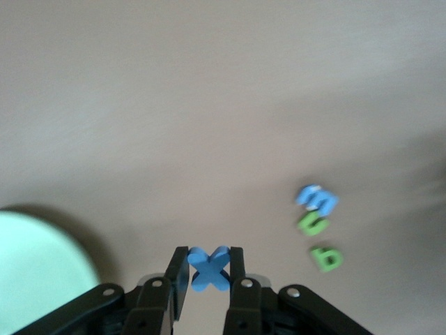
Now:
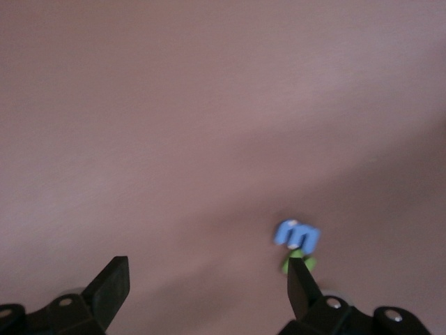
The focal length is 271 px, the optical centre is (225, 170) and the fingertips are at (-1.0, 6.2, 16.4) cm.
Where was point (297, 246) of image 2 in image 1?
[315, 208]
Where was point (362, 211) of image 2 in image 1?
[380, 189]
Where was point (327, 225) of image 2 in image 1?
[346, 195]
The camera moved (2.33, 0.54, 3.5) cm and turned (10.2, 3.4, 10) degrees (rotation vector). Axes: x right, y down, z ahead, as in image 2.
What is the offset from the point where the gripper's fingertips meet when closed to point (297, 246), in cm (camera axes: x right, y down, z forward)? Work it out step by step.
Match in image 1: (315, 208)
Lens distortion: small
Corrected for the turn = (315, 208) rotated by (-10.2, -3.4, -10) degrees = (310, 242)
Disparity in x = 310 - 297 = 13 px
Pixels from centre = 310 - 225 = 85 px
Depth = (focal length * move right - pixels from centre * move ahead) / disparity = (271 * 2.33 - 85 * 3.5) / 13 = (631.43 - 297.5) / 13 = 333.93 / 13 = 25.7 cm
Right of the camera = (x - centre x) * depth / focal length = (297 - 225) * 25.7 / 271 = 6.8 cm
Down from the camera = (y - centre y) * depth / focal length = (246 - 170) * 25.7 / 271 = 7.2 cm
Offset = (right, down, depth) - fingertips = (6.8, 7.2, 25.7) - (-1.0, 6.2, 16.4) = (7.8, 1.0, 9.3) cm
Between the fingers? no
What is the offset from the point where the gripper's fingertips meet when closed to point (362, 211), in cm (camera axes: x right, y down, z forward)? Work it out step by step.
Match in image 1: (380, 189)
Lens distortion: small
Corrected for the turn = (380, 189) rotated by (-10.2, -3.4, -10) degrees = (367, 211)
Disparity in x = 367 - 362 = 5 px, too small to triangulate
Depth by eye: about 26.0 cm
Right of the camera: about 13.3 cm
Down from the camera: about 3.9 cm
Offset = (right, down, depth) - fingertips = (13.3, 3.9, 26.0) - (-1.0, 6.2, 16.4) = (14.3, -2.3, 9.6) cm
Between the fingers? no
